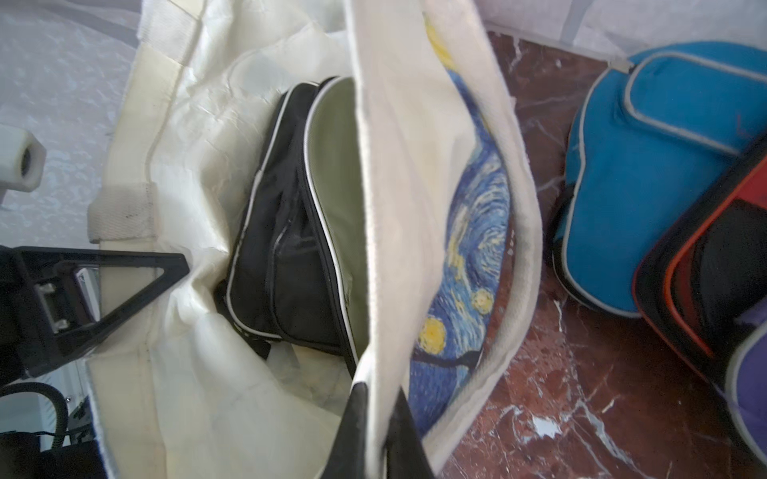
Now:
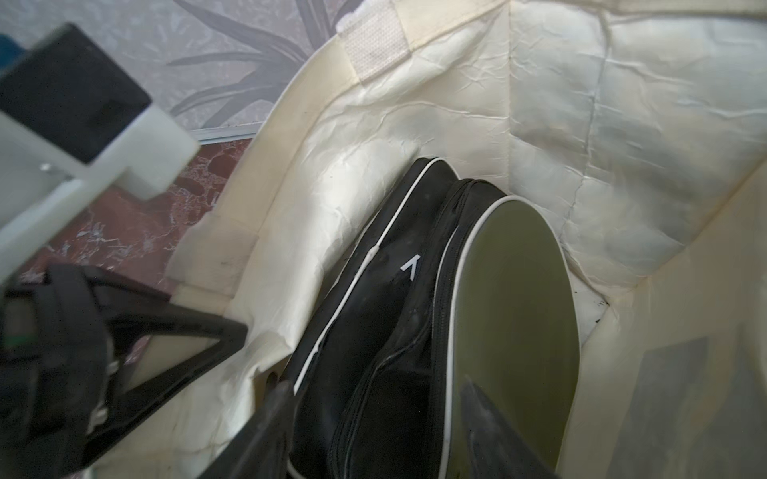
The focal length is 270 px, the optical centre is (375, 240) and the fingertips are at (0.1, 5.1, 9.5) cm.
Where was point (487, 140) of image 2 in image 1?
[318, 50]
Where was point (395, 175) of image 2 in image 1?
[266, 120]
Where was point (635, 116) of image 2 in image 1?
out of view
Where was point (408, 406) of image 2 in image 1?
[308, 265]
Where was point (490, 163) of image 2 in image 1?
[338, 65]
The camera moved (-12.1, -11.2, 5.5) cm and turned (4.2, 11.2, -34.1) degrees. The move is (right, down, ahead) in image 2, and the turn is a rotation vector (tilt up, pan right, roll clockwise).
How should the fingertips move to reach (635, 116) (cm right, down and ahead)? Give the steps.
In image 1: out of view, so can't triangulate
Depth by eye ≈ 14.0 cm
Right of the camera ≈ 13.6 cm
Down from the camera ≈ -6.0 cm
From the fingertips = (right, down, depth) − fingertips = (13.6, -6.0, 14.0) − (0.1, 5.1, 9.5) = (13.5, -11.1, 4.5) cm
Between the fingers? no
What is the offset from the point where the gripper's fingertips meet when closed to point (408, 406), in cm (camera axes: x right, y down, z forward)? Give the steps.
In image 1: (308, 265)
Lens distortion: small
Without the rotation = (308, 265) rotated by (-4.2, -11.2, 34.1) degrees = (242, 225)
Disparity in y = 225 − 406 = -181 px
Pixels from centre = 225 − 240 = -15 px
Depth = (focal length × move down − pixels from centre × move ahead) / disparity = (270 × (-11.2) − (-15) × 5.5) / (-181) = (-3024 − (-82.5)) / (-181) = -2941.5 / (-181) = 16.3 cm
Right of the camera ≈ 2.0 cm
Down from the camera ≈ 9.4 cm
From the fingertips = (right, down, depth) − fingertips = (2.0, 9.4, 16.3) − (0.1, 5.1, 9.5) = (1.9, 4.3, 6.8) cm
Between the fingers? no
